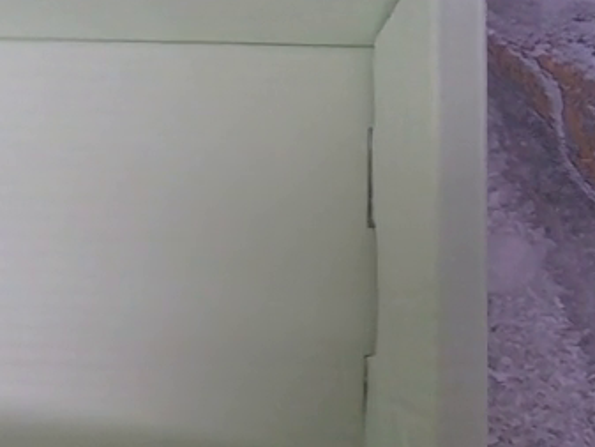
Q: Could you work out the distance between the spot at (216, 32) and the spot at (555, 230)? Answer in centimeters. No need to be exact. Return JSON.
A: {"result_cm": 8}
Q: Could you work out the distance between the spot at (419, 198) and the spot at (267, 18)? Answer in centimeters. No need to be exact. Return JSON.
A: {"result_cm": 5}
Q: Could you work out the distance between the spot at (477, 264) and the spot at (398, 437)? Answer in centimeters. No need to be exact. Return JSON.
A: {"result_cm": 3}
